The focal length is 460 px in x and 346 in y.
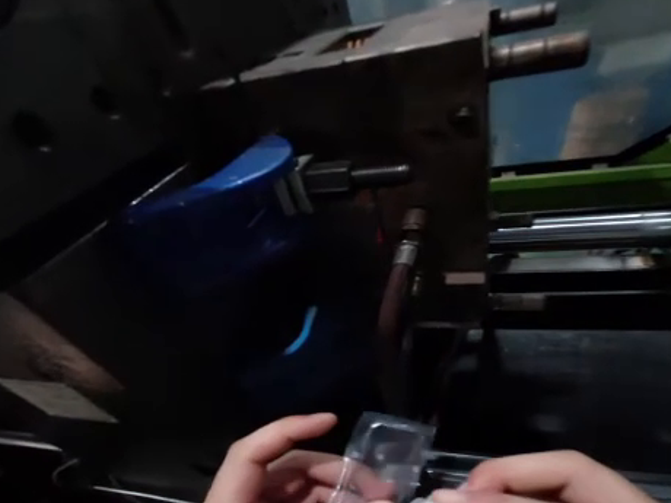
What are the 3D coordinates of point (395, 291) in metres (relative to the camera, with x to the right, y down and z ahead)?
(0.042, 0.040, 0.324)

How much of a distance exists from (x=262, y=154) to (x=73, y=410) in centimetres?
26.7

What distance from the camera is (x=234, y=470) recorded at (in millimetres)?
181

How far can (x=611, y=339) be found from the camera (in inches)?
37.72

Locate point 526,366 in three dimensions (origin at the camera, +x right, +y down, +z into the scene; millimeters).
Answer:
(419, 337, 971)

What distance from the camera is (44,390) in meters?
0.285

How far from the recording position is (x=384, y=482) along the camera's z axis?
0.208 metres

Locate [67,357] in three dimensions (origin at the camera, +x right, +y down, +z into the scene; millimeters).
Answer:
(-146, 77, 238)

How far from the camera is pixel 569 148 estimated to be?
107.93 inches

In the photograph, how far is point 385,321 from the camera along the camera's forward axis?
318mm

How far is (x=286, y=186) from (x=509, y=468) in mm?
256

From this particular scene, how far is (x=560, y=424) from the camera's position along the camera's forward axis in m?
0.885

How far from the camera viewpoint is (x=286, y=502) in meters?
0.201

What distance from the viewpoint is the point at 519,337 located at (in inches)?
39.87
